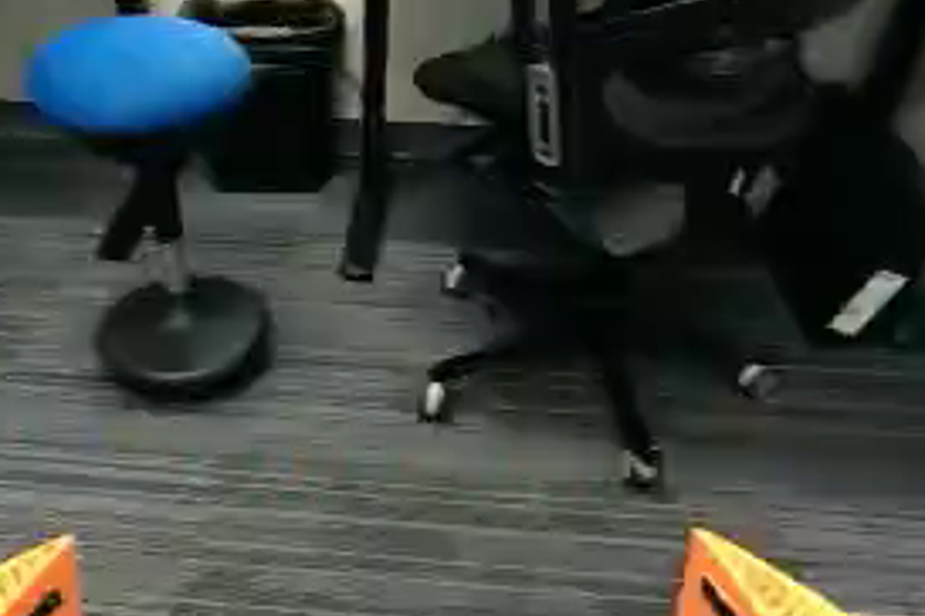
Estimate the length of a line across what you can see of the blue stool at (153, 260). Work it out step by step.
Real span ~ 58.6 cm
Edges: (134, 20), (164, 394)
Span in the image = sqrt((164 - 134)**2 + (394 - 20)**2) = 375 px
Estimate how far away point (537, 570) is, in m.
1.176
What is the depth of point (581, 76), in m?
0.968
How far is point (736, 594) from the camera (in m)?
0.154
